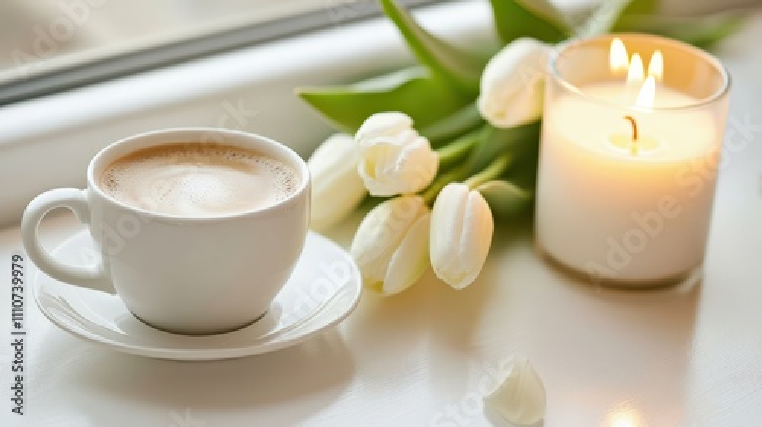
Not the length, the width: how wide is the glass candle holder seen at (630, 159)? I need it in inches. About 3.3 inches
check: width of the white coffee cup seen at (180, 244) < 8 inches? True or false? True
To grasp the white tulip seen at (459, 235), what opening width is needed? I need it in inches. About 1.0 inches
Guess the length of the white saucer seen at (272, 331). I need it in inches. About 5.2 inches
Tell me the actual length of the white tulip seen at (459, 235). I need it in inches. About 1.9 inches
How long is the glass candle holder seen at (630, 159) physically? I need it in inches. About 4.6 inches
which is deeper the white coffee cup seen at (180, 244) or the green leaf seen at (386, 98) The green leaf
